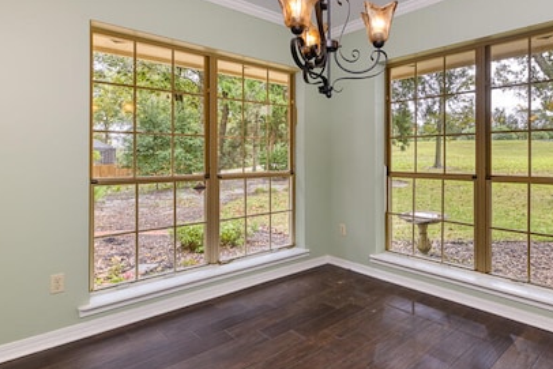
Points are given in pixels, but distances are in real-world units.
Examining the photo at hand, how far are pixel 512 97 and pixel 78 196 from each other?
3.28 meters

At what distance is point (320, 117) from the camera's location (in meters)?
3.78

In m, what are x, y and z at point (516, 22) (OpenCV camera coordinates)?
(1.80, -1.21, 2.27)

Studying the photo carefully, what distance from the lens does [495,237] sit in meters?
2.69

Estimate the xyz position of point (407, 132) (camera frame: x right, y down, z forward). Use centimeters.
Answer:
(130, -51, 321)

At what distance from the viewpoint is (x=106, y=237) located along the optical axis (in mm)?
2806

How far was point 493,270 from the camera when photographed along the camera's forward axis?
2.71 meters

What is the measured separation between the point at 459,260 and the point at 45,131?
10.8ft

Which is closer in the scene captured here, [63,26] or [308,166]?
[63,26]

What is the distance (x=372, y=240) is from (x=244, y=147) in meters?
1.58

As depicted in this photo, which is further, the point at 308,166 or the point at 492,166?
the point at 308,166

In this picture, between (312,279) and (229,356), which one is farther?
(312,279)

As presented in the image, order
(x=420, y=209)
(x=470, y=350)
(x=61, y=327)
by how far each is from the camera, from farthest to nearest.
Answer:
(x=420, y=209)
(x=61, y=327)
(x=470, y=350)

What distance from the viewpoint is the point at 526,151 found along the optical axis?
244 centimetres

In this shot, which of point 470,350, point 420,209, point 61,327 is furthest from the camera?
point 420,209

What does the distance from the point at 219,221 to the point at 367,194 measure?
1475 mm

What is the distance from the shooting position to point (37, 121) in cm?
239

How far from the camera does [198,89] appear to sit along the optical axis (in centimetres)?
310

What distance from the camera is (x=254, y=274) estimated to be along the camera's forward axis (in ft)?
11.1

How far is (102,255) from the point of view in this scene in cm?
282

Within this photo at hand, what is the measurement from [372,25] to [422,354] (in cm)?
194

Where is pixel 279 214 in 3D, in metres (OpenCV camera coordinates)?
(0.07, 0.30, 3.71)

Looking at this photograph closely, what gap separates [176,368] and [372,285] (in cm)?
181
